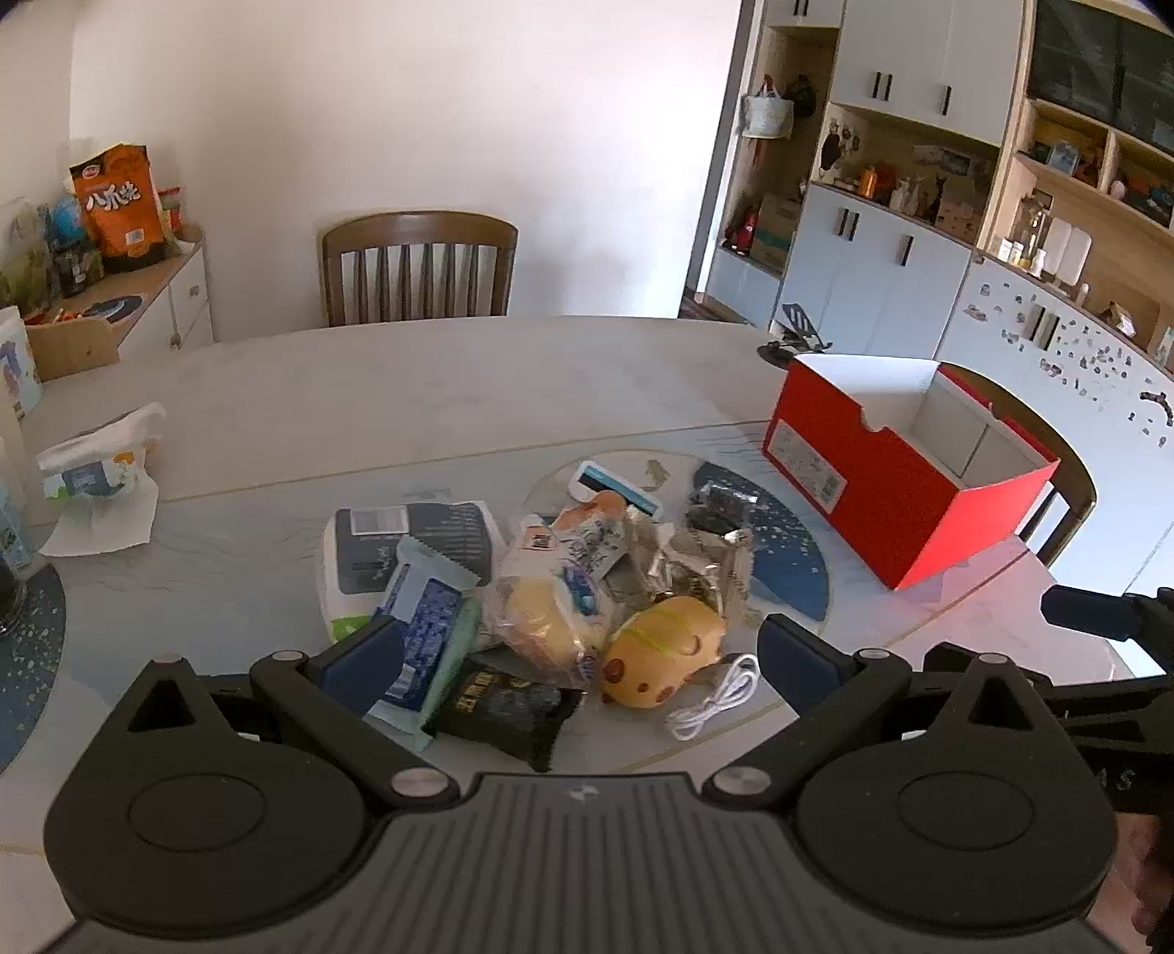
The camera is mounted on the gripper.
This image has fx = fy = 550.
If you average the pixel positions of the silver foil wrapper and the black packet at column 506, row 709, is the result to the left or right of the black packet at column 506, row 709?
right
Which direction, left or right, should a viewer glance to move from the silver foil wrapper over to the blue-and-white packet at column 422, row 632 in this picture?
left
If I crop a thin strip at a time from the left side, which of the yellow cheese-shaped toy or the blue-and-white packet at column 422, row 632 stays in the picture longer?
the yellow cheese-shaped toy
